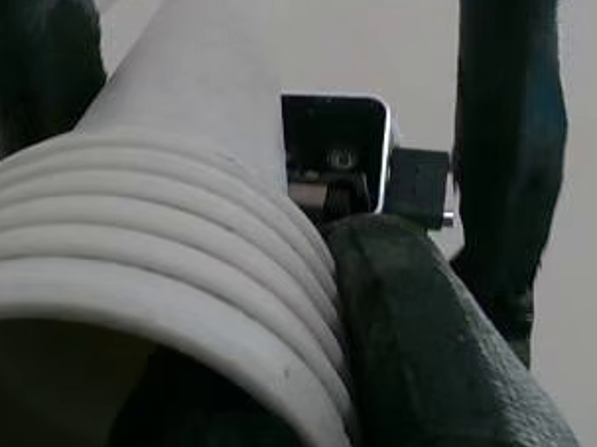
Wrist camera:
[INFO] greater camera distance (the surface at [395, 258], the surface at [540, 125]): the surface at [540, 125]
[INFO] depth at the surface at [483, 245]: 0.134m
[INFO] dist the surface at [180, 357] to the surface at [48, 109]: 0.077m
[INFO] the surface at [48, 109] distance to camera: 0.127m
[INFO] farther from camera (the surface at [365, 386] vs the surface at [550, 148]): the surface at [550, 148]
